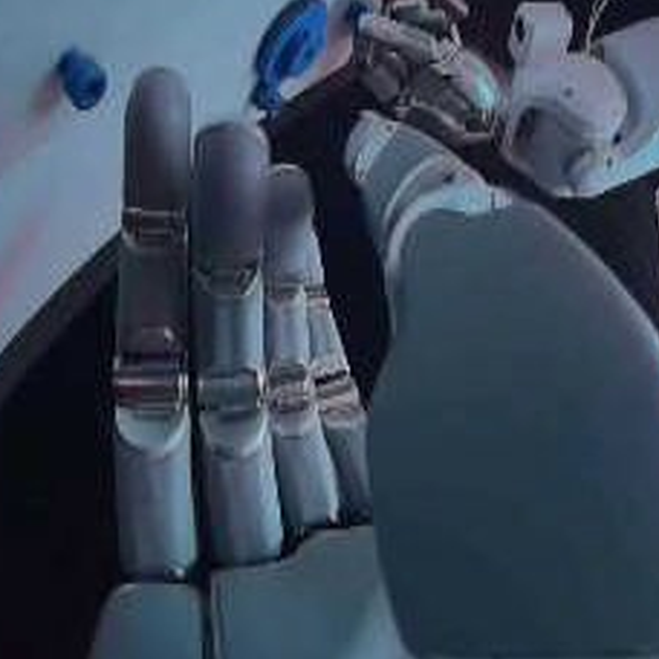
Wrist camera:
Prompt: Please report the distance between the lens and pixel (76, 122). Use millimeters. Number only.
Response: 141

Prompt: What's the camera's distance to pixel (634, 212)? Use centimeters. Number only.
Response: 174.8

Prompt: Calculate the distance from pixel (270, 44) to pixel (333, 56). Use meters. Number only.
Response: 0.156

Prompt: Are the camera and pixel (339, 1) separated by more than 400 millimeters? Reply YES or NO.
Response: NO

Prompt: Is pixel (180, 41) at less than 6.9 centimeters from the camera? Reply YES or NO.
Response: NO

